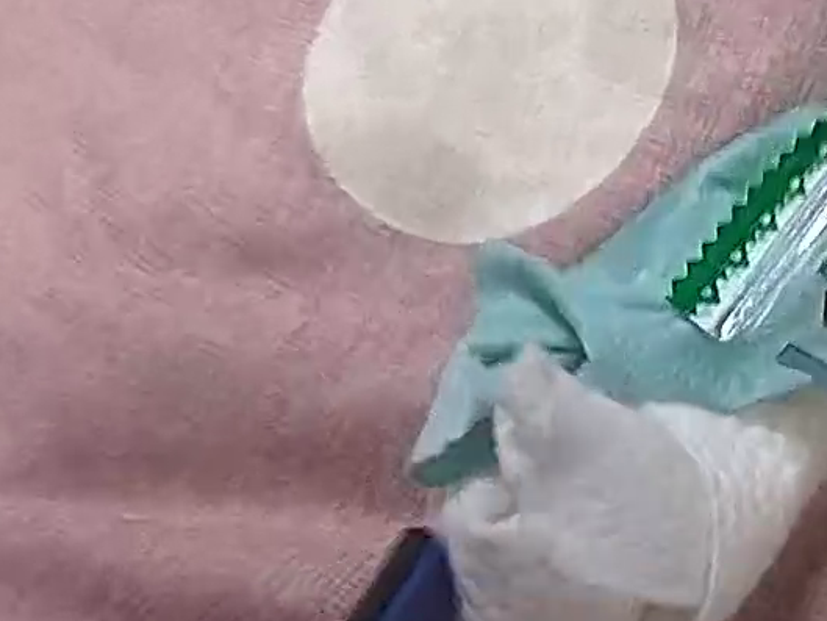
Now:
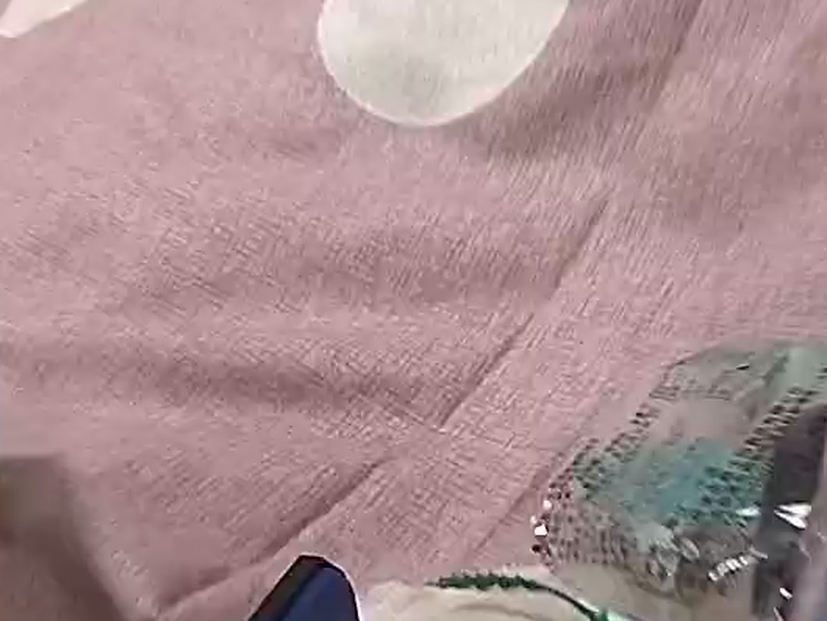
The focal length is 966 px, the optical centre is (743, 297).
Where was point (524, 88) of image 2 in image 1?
[595, 214]
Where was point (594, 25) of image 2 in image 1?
[703, 141]
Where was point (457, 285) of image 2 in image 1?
hidden
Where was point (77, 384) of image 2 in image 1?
out of view
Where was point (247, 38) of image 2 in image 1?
[207, 73]
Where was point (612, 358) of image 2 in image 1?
out of view
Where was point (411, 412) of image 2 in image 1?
out of view
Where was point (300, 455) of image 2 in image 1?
out of view
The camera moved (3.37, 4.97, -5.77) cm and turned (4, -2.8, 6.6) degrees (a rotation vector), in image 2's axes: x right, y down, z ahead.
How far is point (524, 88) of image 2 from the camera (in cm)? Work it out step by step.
In image 1: (595, 214)
Lens distortion: small
With the camera's turn undone = (595, 214) rotated by (-4, 2.8, -6.6) degrees = (639, 296)
Shift in y = 296 − 88 = 208 px
Pixels from centre = 296 − 297 = -1 px
Depth = (focal length × move down − pixels from centre × move ahead) / shift = (966 × 4.97 − (-1) × (-5.77)) / 208 = (4801.02 − 5.77) / 208 = 4795.25 / 208 = 23.1 cm
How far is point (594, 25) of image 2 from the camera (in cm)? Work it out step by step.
In image 1: (703, 141)
Lens distortion: too large to triangulate
Depth ≈ 22.1 cm
